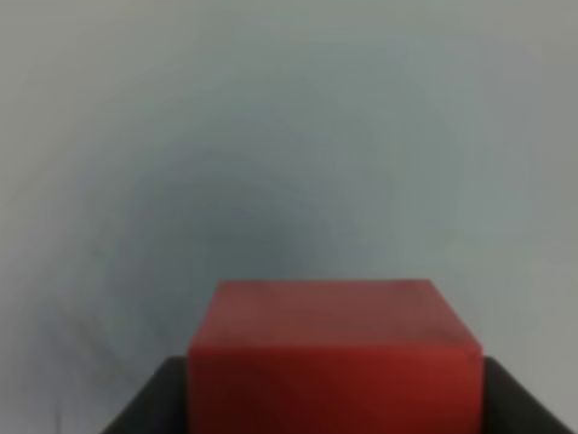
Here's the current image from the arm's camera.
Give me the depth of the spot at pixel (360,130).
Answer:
Its depth is about 24.7 centimetres.
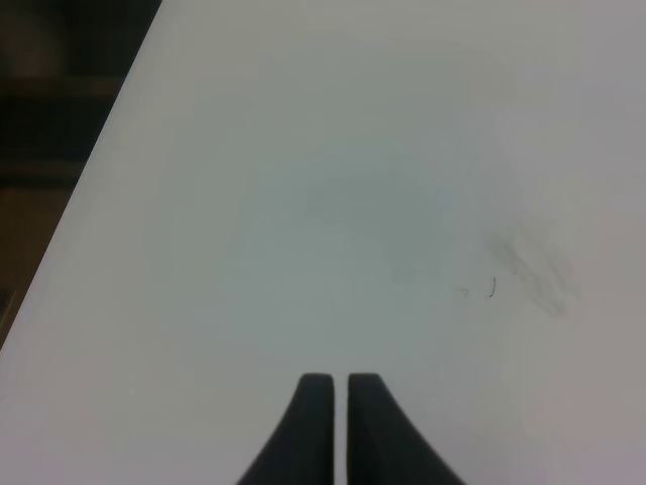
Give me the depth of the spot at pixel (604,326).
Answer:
Its depth is about 34.6 centimetres.
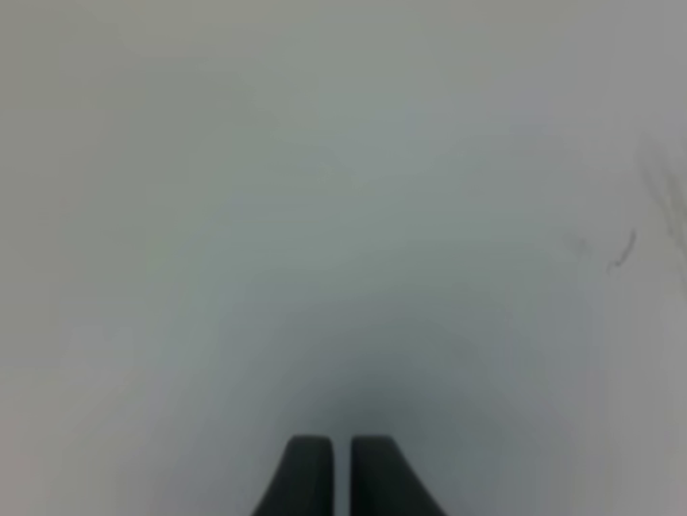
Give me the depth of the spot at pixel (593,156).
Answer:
Its depth is about 31.0 centimetres.
